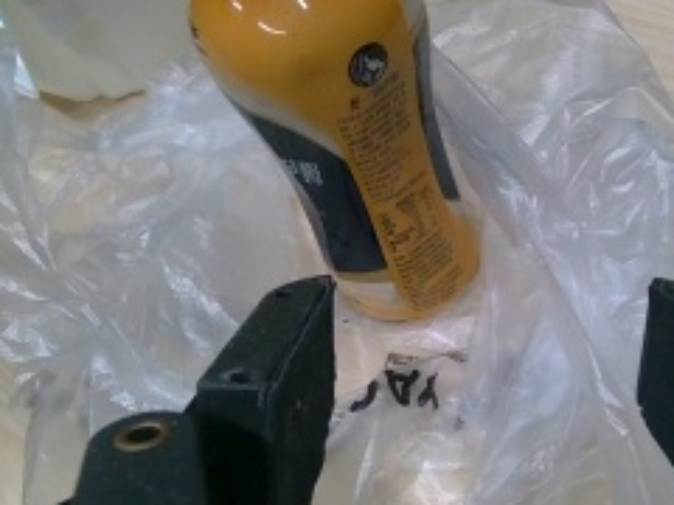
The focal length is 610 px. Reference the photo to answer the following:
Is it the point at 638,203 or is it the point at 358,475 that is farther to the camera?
the point at 358,475

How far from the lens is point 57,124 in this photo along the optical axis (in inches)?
15.36

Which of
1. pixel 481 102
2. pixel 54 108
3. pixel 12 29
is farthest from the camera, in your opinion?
pixel 54 108

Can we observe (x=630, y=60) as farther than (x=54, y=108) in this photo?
No

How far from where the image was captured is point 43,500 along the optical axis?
0.781 feet

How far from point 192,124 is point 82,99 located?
0.16 metres

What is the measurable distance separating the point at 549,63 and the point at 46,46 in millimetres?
261

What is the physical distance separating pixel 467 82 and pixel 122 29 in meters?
0.20

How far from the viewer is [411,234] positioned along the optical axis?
0.19 meters

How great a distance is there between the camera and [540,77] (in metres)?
0.23

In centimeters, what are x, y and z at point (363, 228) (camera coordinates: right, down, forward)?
(0.9, -0.7, 18.9)

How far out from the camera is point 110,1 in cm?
33.9

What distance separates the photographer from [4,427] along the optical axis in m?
0.27

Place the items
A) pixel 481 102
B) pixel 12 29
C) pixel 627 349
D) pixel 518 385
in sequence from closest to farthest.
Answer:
1. pixel 627 349
2. pixel 518 385
3. pixel 481 102
4. pixel 12 29

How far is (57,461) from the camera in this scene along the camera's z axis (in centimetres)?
24.1

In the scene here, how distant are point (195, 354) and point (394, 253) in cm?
8.0

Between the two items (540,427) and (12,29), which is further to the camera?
(12,29)

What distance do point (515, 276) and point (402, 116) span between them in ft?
0.25

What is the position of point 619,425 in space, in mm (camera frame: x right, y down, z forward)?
(75, 46, 151)

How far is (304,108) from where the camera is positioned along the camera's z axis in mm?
152

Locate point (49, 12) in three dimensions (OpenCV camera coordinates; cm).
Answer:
(-13.8, -11.7, 32.6)

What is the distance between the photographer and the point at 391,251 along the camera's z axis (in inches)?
7.77
